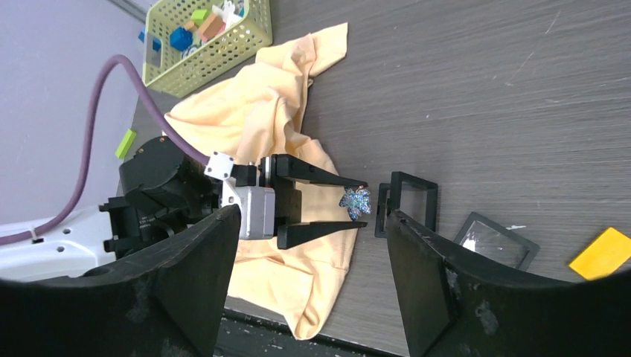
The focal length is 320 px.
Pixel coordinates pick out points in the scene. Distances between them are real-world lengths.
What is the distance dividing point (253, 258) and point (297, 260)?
0.09 metres

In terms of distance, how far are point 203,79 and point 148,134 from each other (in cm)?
21.2

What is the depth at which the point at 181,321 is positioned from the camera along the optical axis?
0.09 meters

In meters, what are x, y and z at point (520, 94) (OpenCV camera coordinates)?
(0.230, -0.096, 0.361)

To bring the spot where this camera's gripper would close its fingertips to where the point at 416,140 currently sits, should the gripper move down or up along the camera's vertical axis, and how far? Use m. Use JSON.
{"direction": "up", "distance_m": 0.066}

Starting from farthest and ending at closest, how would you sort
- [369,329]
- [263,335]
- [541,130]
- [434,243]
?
1. [263,335]
2. [369,329]
3. [541,130]
4. [434,243]

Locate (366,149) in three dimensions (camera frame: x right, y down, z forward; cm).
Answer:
(6.8, -4.2, 44.8)

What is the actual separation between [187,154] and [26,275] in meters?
0.18

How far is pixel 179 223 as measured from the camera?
34.1cm

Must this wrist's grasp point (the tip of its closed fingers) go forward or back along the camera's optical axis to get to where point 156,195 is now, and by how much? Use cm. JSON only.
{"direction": "forward", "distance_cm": 14.1}

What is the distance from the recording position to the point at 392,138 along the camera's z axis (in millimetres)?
431

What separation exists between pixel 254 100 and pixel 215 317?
43.8 cm

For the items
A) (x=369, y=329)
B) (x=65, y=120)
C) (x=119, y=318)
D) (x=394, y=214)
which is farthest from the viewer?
(x=65, y=120)

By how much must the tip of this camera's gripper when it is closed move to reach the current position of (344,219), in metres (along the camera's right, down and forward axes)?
(0.038, 0.035, 0.273)

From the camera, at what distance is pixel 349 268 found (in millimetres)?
423

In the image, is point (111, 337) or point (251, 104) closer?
point (111, 337)

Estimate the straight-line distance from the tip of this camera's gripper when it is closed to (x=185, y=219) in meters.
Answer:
0.24

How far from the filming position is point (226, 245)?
0.13 meters

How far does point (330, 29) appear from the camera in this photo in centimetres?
52.4

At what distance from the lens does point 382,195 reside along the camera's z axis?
1.364 feet

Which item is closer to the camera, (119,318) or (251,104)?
(119,318)

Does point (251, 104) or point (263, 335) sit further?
point (251, 104)

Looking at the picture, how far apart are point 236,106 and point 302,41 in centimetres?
15.5

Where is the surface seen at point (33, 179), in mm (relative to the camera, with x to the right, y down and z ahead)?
(-612, 0, 687)

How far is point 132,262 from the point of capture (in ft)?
0.27

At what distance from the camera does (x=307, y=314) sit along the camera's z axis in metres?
0.42

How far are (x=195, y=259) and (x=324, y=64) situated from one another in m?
0.47
